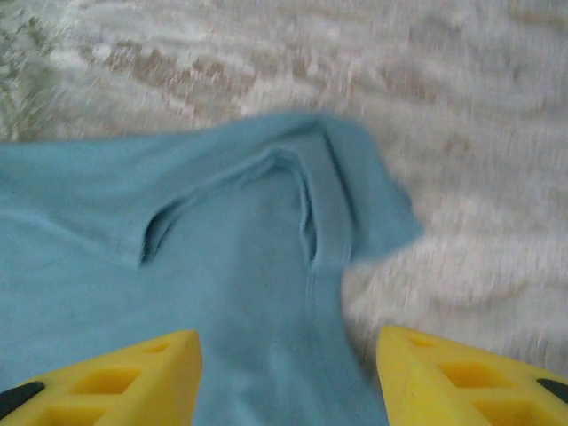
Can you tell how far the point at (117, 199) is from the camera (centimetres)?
about 24.5 cm

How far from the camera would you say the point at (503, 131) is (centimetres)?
about 20.1 cm

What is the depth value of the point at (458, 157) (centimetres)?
about 20.4 cm

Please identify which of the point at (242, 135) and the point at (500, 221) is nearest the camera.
the point at (500, 221)

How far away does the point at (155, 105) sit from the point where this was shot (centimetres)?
about 25.0 cm

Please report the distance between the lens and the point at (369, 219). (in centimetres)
about 19.6 cm

